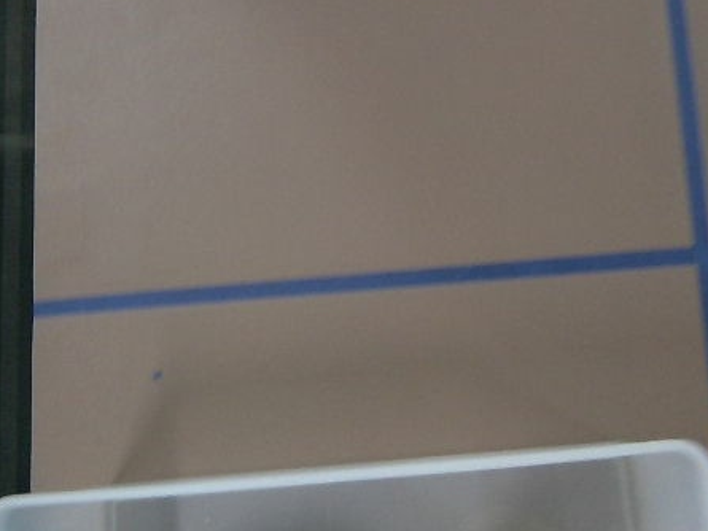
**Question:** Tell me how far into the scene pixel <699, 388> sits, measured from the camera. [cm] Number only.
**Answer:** 36.6

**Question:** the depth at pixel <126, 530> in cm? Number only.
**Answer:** 39.0

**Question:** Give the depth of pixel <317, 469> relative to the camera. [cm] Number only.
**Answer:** 38.2

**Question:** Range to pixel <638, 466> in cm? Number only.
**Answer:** 36.5

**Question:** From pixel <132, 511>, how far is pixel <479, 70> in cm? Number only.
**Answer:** 29.6

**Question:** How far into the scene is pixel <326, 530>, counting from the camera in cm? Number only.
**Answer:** 37.9

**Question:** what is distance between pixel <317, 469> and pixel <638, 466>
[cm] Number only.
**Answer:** 15.8

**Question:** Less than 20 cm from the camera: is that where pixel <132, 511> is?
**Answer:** No

